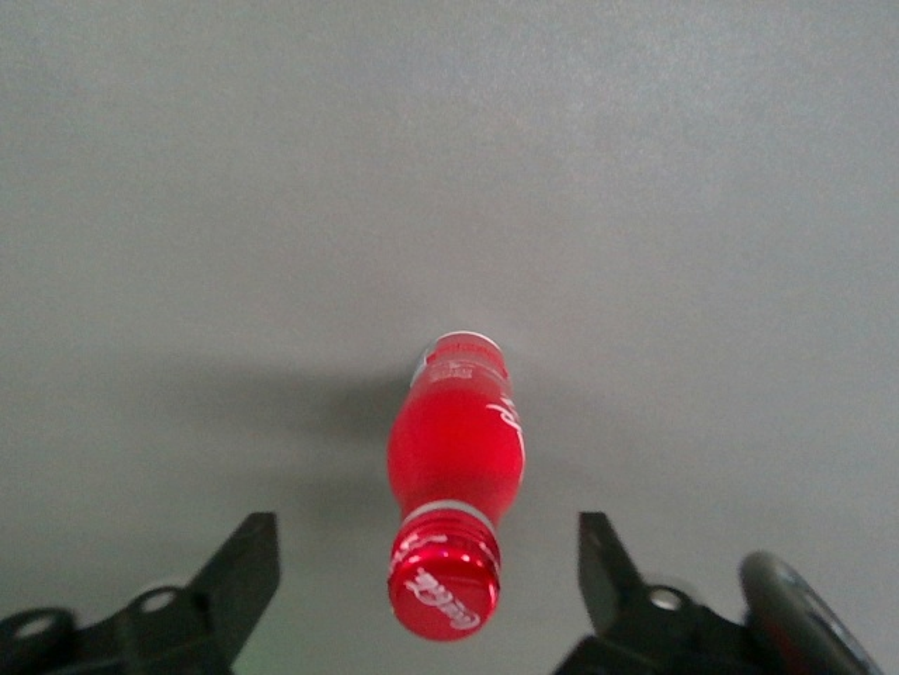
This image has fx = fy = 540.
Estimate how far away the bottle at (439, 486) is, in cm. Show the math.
Actual span ≈ 4.5 cm
Edges: (392, 486), (517, 486)
Span in the image = 517 − 392 = 125 px
Depth = focal length × actual span / span in the image = 540 × 4.5 / 125 = 19.4 cm
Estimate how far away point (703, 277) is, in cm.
29.4
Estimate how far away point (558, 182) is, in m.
0.28
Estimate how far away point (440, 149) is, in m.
0.28
